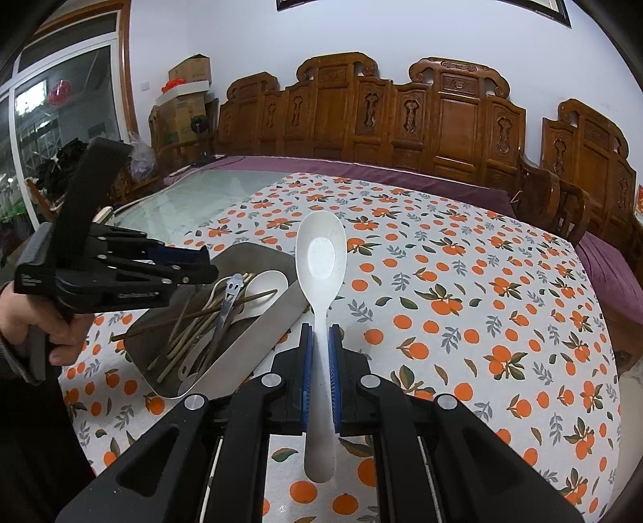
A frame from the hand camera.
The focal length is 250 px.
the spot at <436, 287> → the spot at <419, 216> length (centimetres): 21.7
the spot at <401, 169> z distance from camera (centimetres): 113.7
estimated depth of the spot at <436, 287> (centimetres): 31.0
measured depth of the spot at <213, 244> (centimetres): 42.9
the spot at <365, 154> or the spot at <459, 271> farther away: spot at <365, 154>
